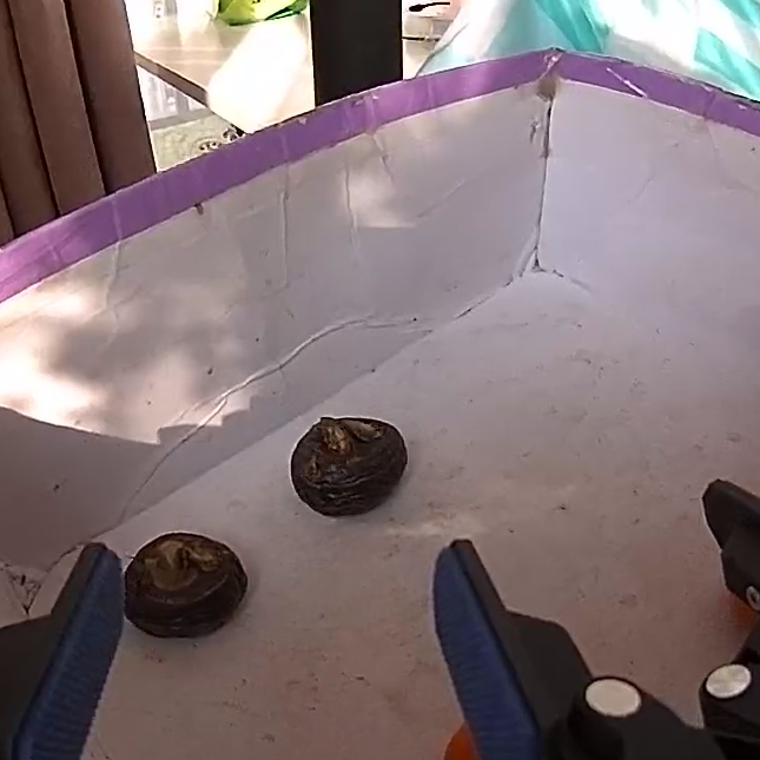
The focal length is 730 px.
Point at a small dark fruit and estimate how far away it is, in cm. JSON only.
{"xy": [345, 464], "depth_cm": 25.3}
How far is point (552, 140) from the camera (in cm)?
31.7
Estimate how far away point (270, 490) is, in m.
0.28
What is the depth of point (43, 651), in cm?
8.6
